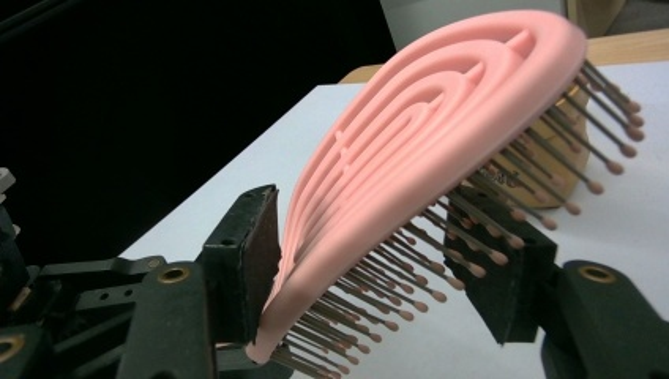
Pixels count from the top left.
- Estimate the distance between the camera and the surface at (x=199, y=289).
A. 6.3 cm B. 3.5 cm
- A.
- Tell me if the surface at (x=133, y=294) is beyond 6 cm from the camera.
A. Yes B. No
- A.
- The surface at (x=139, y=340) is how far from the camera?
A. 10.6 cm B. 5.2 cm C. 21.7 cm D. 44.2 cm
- B.
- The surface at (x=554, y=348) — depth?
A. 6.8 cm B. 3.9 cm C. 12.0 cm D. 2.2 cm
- A.
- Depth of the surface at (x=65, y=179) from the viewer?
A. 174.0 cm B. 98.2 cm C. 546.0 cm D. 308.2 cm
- B.
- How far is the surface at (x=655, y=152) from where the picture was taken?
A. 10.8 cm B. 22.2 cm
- B.
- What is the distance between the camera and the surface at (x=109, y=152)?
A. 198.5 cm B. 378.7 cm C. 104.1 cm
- C.
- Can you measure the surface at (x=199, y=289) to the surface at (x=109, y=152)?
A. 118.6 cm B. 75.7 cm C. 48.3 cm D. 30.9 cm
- A.
